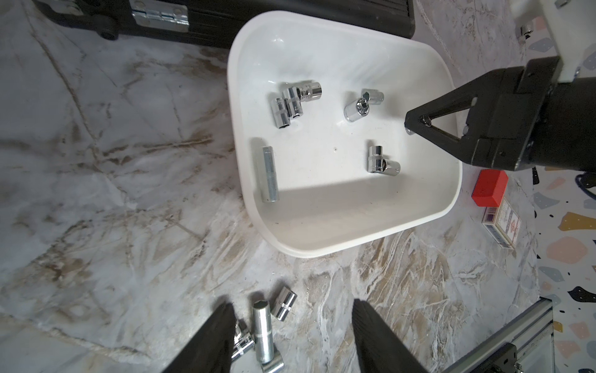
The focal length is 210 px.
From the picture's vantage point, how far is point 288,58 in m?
0.18

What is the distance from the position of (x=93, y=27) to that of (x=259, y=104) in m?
0.12

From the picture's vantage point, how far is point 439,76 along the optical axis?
0.22 meters

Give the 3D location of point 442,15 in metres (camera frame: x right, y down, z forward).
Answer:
(0.231, -0.260, 0.327)

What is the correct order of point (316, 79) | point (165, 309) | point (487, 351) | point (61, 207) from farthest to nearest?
1. point (487, 351)
2. point (316, 79)
3. point (165, 309)
4. point (61, 207)

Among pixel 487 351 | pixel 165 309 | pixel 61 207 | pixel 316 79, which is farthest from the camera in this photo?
pixel 487 351

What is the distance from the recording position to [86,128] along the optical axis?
149 millimetres

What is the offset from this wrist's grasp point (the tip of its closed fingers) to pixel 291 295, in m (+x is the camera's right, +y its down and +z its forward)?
(-0.003, 0.040, 0.105)

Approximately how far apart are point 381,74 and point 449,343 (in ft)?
1.26

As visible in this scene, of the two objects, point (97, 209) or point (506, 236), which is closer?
point (97, 209)

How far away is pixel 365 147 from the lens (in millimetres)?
256

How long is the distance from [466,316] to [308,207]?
34.6cm

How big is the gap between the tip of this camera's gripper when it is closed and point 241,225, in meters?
0.11

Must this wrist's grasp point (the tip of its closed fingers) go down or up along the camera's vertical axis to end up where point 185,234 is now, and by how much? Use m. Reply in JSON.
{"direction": "up", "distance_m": 0.019}

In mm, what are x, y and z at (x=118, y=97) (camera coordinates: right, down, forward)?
(-132, -68, 157)

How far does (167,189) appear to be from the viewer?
17.0cm

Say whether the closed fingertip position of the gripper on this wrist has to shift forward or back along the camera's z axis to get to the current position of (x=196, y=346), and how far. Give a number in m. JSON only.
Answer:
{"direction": "back", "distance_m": 0.027}

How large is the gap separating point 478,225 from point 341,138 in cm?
31.3

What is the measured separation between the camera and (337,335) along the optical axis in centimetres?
23.7

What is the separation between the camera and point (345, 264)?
0.24 metres

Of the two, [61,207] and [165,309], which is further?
[165,309]

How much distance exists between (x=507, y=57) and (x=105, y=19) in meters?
0.63

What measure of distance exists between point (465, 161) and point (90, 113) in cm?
28.9

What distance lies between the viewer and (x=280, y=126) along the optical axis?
20.1 centimetres

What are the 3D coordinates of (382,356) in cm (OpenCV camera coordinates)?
(2.7, 4.6, 6.3)

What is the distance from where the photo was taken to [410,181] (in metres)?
0.27
